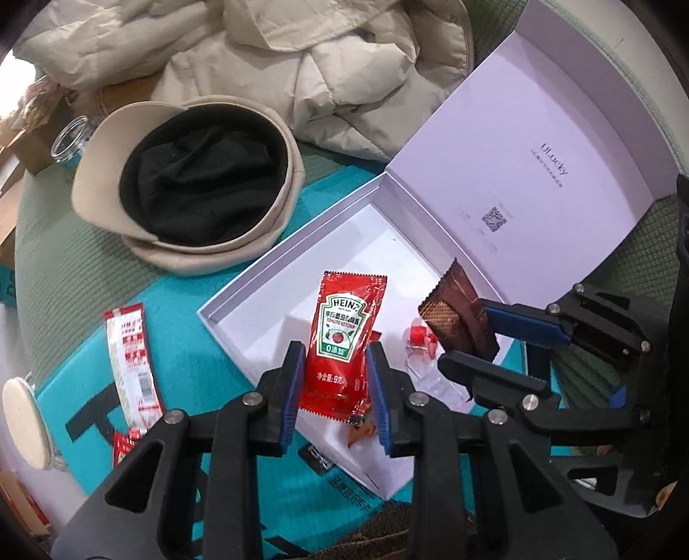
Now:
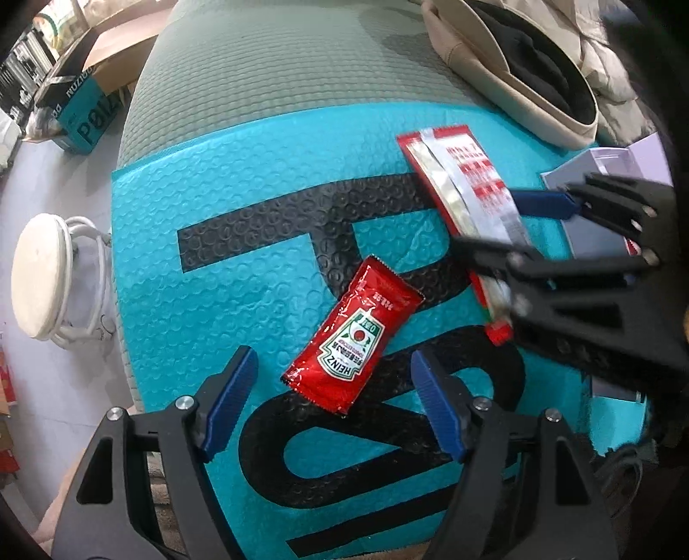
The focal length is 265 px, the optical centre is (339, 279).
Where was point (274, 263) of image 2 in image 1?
[90, 438]
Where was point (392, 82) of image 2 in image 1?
[104, 299]
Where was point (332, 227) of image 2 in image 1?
[100, 421]
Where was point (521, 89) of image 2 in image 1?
[176, 252]
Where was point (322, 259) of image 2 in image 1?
[102, 435]
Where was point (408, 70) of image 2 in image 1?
[113, 275]
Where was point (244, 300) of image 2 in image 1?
[89, 453]
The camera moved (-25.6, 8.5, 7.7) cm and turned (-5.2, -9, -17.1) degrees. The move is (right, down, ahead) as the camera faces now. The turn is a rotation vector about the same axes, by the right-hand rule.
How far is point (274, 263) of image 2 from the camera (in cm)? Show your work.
In image 1: (90, 438)
Lens distortion: too large to triangulate
Depth ~ 13.0 cm
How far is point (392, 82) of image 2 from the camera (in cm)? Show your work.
In image 1: (104, 299)
Lens distortion: too large to triangulate
Depth ~ 16.1 cm
